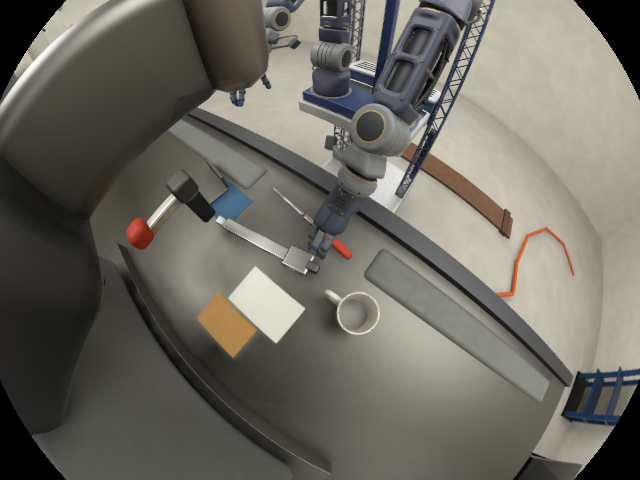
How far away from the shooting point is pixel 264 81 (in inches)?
16.69

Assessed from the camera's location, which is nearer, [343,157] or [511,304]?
[343,157]

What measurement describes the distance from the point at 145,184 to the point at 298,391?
83.2cm

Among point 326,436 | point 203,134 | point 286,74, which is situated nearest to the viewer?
point 326,436

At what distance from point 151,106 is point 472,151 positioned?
2.645 metres

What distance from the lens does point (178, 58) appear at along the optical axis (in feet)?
0.259

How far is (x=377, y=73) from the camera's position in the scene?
23.70 inches

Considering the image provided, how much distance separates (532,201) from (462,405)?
265.2 centimetres

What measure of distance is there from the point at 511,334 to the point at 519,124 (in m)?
3.692

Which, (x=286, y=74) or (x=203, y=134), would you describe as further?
(x=286, y=74)

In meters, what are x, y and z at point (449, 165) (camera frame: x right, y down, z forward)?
(1.248, -0.718, 1.675)

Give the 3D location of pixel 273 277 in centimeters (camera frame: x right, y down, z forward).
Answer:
(-10.4, 8.4, 45.6)

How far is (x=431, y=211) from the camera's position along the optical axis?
148.3 centimetres

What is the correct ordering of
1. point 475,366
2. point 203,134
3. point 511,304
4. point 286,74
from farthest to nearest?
point 286,74, point 511,304, point 203,134, point 475,366

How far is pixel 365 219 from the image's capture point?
50.0 cm

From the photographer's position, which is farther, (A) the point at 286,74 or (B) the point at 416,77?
(A) the point at 286,74

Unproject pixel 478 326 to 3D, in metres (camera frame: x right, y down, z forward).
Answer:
(0.394, 0.215, 0.388)

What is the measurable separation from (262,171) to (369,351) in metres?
0.531

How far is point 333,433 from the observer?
320 mm

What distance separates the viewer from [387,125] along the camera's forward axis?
231 millimetres

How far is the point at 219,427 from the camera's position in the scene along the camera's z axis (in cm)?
24.2

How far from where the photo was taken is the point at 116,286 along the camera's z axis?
32.9 cm

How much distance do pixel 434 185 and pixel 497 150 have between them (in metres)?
1.471
